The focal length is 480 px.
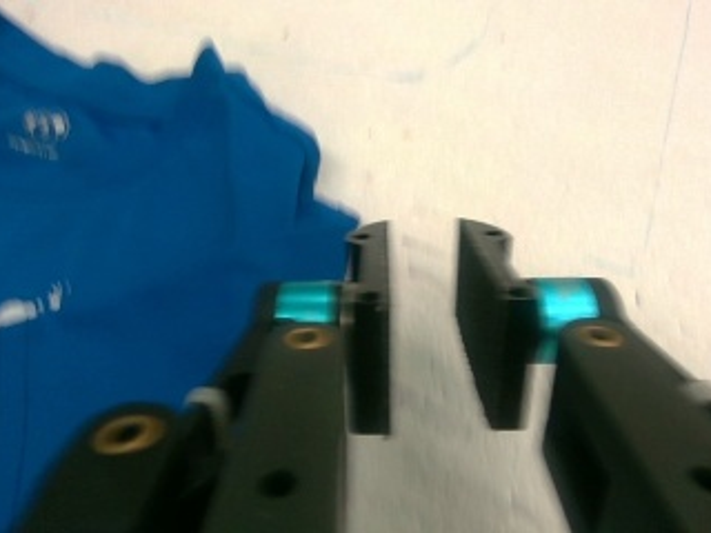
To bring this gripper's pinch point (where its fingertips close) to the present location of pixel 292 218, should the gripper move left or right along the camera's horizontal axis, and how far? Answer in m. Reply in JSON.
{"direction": "left", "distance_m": 0.031}

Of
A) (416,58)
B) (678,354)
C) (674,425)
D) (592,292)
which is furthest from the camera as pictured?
(416,58)

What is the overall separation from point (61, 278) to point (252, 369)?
10.5 centimetres

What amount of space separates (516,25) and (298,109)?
0.092 m

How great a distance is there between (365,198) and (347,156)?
0.062 feet

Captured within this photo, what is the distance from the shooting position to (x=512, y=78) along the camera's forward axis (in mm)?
171

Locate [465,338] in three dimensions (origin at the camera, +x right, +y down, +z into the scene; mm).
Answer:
(23, 15, 100)

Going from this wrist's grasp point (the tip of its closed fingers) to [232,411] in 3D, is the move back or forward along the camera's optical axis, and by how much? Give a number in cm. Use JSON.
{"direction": "back", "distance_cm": 4.5}

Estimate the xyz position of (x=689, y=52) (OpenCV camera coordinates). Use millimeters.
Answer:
(121, -78, 168)

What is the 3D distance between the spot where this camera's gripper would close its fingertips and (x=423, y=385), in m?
0.026

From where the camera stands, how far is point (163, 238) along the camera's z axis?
146 millimetres

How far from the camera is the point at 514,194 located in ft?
0.481

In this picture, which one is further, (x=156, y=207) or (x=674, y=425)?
(x=156, y=207)

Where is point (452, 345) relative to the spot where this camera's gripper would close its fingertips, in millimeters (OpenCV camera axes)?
(12, 14, 14)

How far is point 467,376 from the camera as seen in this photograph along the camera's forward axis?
0.121 metres

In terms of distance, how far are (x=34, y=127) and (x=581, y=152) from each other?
18.9 cm

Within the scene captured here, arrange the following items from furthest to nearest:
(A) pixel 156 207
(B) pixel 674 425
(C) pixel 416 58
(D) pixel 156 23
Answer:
1. (D) pixel 156 23
2. (C) pixel 416 58
3. (A) pixel 156 207
4. (B) pixel 674 425

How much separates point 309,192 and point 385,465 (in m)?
0.078

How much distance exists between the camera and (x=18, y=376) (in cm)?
13.1

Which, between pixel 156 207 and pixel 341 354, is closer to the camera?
pixel 341 354

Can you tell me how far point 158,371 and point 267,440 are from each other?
0.083 metres

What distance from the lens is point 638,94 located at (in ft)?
0.528

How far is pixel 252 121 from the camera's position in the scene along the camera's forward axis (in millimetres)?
147

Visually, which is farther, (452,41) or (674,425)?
(452,41)

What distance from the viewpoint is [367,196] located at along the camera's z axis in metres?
0.152

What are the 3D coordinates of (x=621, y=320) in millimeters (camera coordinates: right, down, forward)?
(42, 9, 75)

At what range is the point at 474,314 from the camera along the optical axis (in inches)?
3.71
